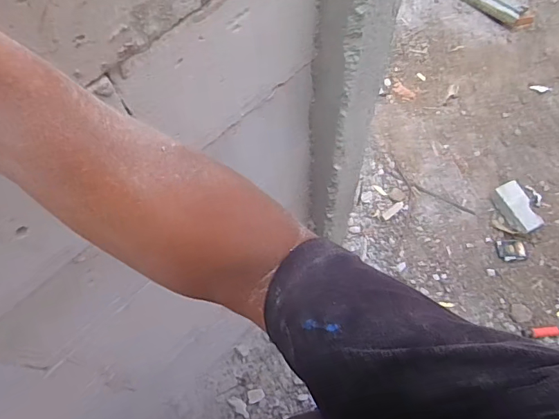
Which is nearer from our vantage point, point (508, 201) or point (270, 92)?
point (270, 92)

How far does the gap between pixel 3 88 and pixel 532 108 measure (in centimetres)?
195.8

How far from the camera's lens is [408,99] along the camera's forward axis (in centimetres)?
181.6

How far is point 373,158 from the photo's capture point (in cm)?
166.2

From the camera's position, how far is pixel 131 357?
136.8cm

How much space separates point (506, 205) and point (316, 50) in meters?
1.174

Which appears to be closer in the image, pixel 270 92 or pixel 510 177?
pixel 270 92

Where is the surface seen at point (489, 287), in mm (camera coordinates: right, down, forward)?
(707, 262, 1470)

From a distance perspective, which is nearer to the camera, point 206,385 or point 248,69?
point 248,69

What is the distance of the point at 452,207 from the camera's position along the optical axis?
1641 mm

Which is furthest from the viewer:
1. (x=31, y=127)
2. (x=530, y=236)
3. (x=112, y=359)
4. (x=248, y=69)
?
(x=530, y=236)

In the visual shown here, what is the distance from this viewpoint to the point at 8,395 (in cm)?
130.6

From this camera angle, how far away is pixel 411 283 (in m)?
1.458

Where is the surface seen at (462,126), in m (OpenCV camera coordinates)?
(0.723, -0.329, 1.733)

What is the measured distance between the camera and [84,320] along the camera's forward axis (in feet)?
4.390

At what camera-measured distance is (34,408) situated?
52.21 inches

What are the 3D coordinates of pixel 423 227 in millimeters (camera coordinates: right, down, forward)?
(517, 66, 1586)

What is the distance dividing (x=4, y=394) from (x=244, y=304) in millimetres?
1320

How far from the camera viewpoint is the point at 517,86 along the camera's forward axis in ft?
5.843

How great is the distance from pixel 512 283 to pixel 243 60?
4.295 feet

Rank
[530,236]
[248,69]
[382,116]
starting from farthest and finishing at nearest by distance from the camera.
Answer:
[382,116], [530,236], [248,69]

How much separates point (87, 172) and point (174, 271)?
0.085m

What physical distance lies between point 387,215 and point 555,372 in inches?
56.18
